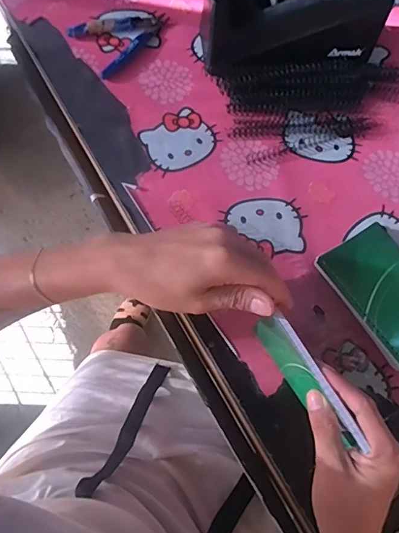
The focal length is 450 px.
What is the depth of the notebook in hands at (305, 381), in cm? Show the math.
Opposite edges: (270, 317), (364, 454)
True size across the view ≈ 14.2 cm
Apparent size = √((364 − 270)² + (454 − 317)²) = 166 px
Distance from the camera = focal length × true size ÷ apparent size = 450 × 14.2 ÷ 166 = 38.5 cm
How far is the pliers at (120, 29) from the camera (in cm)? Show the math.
Opposite edges: (101, 73), (163, 22)
True size across the view ≈ 9.8 cm
Apparent size = √((163 − 101)² + (73 − 22)²) = 80 px
Distance from the camera = focal length × true size ÷ apparent size = 450 × 9.8 ÷ 80 = 55.1 cm
